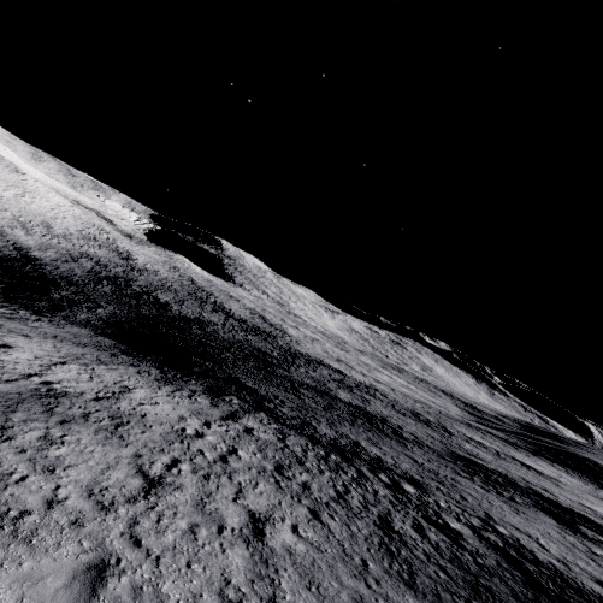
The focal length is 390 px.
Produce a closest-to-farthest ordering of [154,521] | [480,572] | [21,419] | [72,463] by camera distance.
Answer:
[154,521]
[72,463]
[21,419]
[480,572]

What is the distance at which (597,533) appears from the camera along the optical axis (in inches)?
933

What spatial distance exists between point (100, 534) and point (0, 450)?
373 centimetres

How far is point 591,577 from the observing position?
53.4 feet

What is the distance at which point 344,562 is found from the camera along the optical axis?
10.9 m

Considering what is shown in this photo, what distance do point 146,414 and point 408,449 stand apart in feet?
71.3

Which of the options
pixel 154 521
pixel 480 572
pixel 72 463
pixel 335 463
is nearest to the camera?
pixel 154 521

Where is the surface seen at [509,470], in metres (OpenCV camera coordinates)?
(20.24, 16.33, 37.48)

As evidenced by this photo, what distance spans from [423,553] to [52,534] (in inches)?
451

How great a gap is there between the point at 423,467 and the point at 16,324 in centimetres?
3243

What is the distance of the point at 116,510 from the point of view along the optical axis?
9093 mm

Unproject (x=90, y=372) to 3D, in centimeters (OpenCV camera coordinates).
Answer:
(-1149, 389, 2150)

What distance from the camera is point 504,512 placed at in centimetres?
2188

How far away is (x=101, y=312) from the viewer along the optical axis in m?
53.3

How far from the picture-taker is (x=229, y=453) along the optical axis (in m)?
16.0

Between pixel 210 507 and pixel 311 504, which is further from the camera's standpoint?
pixel 311 504

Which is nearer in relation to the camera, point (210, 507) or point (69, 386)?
point (210, 507)

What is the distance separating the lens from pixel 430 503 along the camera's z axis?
1911 cm

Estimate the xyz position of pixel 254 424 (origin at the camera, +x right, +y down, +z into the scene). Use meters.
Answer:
(-2.65, 7.03, 22.39)

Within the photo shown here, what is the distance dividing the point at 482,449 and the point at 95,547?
46.9 metres

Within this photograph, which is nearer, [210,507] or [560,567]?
[210,507]

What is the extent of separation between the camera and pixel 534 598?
41.9 feet

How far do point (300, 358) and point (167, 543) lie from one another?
202ft
